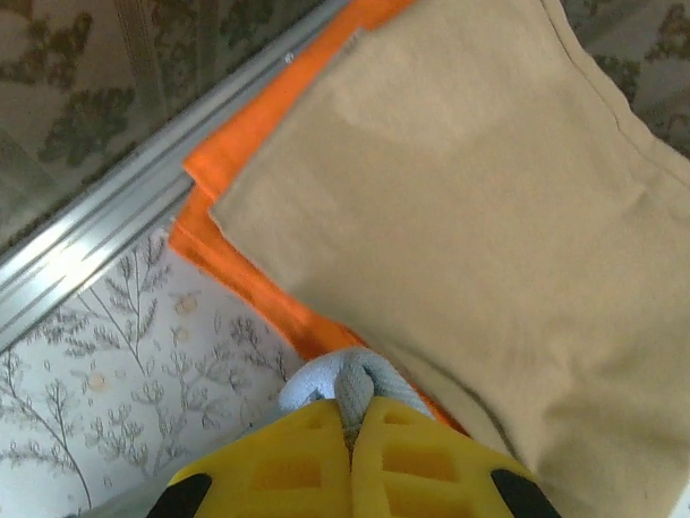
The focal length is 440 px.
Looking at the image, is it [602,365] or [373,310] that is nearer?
[373,310]

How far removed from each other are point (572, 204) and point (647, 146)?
0.255 feet

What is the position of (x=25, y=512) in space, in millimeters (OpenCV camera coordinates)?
(-177, 141, 240)

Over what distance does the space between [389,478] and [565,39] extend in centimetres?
28.7

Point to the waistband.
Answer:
(337, 380)

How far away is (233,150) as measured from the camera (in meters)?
0.26

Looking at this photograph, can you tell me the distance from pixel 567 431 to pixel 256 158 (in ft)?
0.78

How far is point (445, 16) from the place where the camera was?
22.5 cm

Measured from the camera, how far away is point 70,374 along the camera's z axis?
25.7 centimetres

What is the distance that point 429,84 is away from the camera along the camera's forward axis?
22.8cm

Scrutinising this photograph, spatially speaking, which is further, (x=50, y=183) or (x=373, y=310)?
(x=50, y=183)

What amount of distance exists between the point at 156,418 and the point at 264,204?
15.8 centimetres

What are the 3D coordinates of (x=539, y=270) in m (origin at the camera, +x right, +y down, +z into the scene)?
(0.119, 0.007, 0.269)

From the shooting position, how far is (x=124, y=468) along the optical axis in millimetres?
258

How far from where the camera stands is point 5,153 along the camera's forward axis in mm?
220

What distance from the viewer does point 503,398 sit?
247mm

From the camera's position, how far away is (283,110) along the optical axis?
0.26 metres
